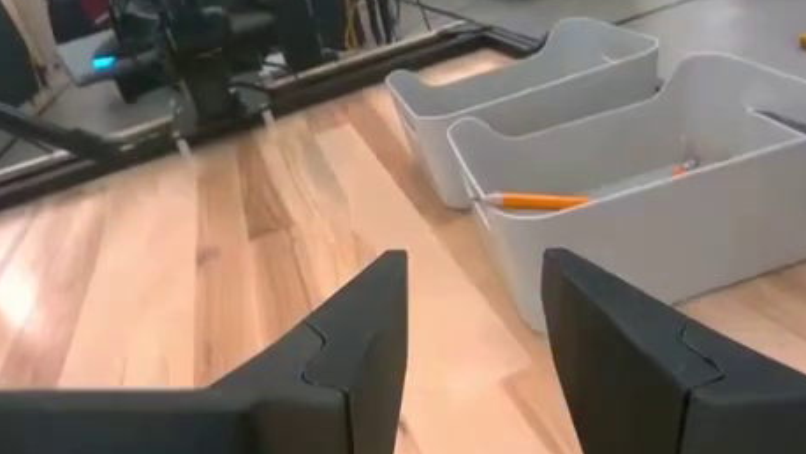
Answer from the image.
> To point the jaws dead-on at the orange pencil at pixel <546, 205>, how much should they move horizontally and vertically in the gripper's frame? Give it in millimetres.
49 millimetres right, 55 millimetres down
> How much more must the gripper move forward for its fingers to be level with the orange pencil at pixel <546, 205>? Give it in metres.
0.153 metres
